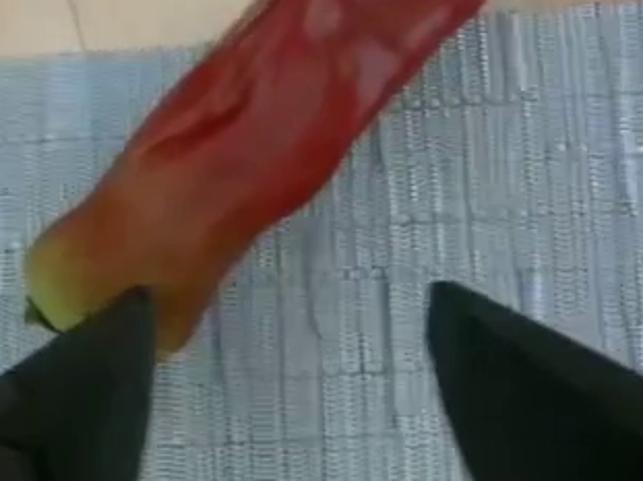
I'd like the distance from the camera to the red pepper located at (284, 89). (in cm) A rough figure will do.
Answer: 12 cm.
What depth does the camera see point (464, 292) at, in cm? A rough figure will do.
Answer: 11 cm.
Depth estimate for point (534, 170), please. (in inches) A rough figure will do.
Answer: 6 in.
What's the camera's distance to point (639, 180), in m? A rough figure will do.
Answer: 0.15 m.
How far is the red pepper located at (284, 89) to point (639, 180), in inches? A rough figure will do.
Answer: 3 in.
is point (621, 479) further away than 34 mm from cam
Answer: Yes.
